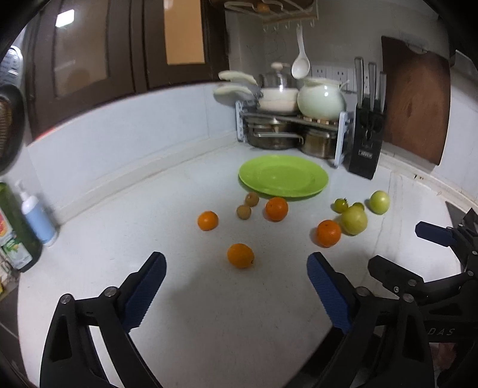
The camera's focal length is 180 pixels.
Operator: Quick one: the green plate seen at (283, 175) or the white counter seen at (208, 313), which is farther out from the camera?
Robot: green plate
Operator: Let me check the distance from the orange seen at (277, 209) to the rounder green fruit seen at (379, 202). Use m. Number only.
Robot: 0.224
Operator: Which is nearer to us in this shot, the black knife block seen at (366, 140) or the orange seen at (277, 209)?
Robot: orange
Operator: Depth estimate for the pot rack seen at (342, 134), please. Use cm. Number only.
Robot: 41.4
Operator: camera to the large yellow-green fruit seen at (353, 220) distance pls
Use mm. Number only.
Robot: 254
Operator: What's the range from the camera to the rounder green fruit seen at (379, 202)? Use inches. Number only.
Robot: 11.5
